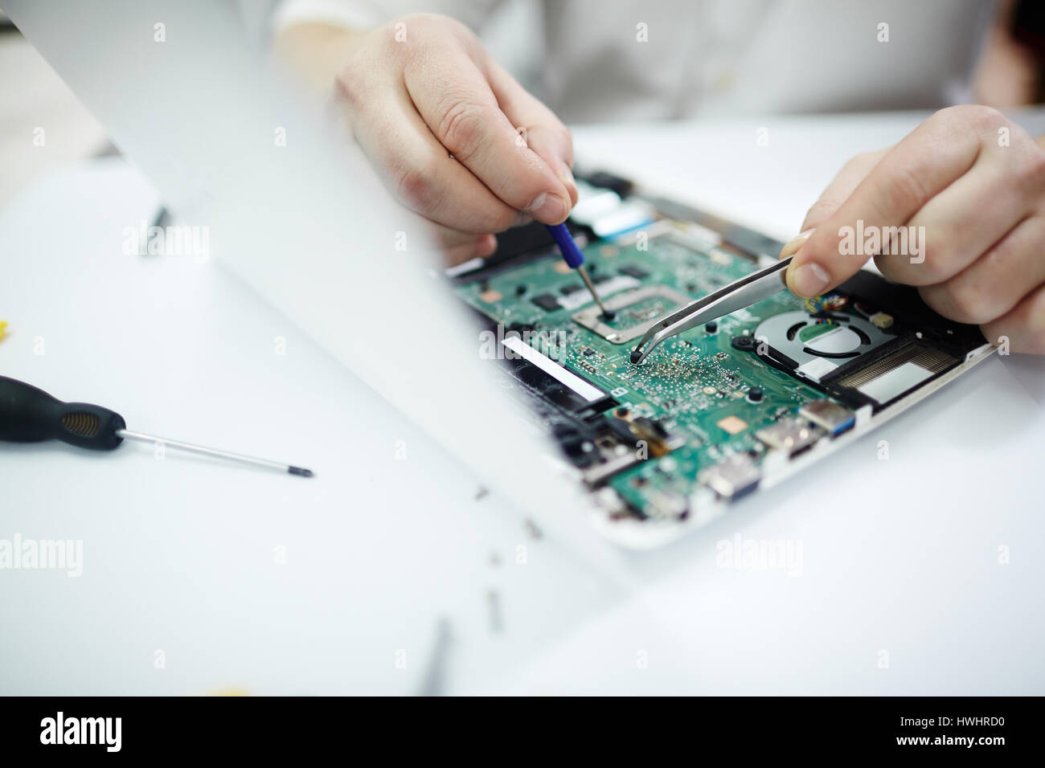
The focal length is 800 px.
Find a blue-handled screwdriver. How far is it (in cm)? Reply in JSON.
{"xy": [575, 260], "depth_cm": 32.5}
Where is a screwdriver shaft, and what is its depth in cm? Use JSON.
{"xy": [212, 452], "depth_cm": 26.8}
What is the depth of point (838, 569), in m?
0.23
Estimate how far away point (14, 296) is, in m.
0.37
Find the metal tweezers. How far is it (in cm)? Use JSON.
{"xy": [715, 306], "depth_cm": 27.5}
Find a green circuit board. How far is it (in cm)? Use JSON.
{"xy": [673, 370], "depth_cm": 27.9}
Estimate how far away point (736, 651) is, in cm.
21.5
